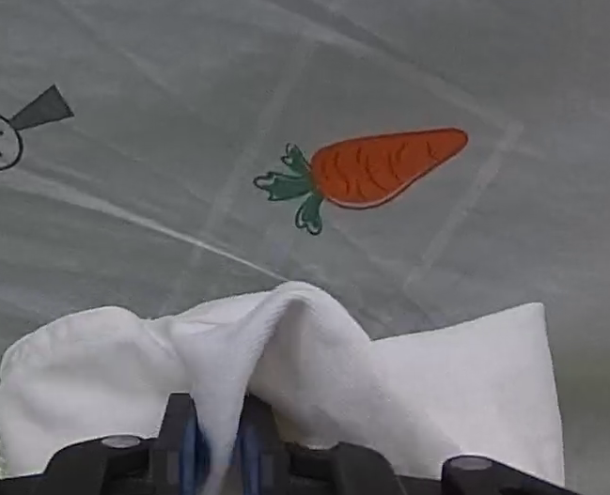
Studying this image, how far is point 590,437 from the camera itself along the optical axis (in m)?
0.315

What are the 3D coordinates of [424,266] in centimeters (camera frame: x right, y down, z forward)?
(4.7, 0.7, 27.1)

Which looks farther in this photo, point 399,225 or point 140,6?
point 399,225

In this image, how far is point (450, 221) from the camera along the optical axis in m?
0.261

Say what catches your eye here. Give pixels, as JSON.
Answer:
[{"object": "white cotton garment", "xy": [464, 391]}]

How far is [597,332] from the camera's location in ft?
0.918

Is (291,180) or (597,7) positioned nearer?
(597,7)

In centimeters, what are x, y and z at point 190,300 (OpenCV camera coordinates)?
(-4.8, 2.2, 29.0)

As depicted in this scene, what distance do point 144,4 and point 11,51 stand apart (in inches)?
2.19

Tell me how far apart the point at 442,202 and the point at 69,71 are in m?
0.146

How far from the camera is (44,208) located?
0.271 meters

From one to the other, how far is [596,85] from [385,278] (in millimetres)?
110

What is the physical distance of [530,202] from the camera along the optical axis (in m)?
0.253

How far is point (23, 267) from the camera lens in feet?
0.942

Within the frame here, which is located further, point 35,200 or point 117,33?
point 35,200

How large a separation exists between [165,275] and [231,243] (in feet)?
0.106

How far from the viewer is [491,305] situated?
0.278 meters

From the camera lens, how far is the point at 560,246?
0.261m
